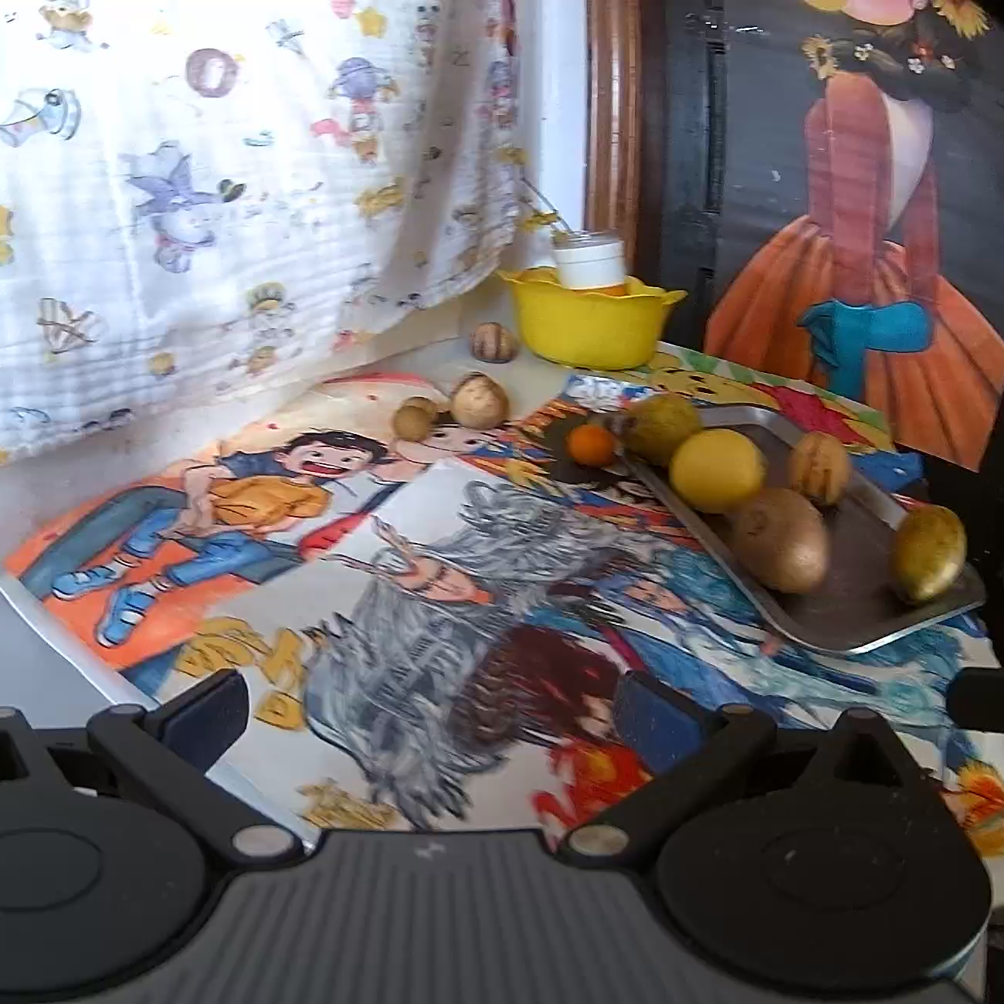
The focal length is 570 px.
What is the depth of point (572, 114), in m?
0.618
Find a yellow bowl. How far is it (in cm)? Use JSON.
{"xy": [589, 325], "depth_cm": 56.6}
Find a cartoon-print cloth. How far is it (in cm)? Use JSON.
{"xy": [118, 232], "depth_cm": 22.7}
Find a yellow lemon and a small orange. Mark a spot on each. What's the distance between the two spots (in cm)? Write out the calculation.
Yellow lemon: pixel (717, 469), depth ~ 31.7 cm
Small orange: pixel (591, 445), depth ~ 38.9 cm
Difference across the image ~ 6.6 cm
Depth difference = 38.9 - 31.7 = 7.2 cm
Distance = sqrt(difference across the image**2 + depth difference**2) = sqrt(6.6**2 + 7.2**2) = 9.8 cm
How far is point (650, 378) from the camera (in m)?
0.619
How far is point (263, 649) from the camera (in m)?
0.212
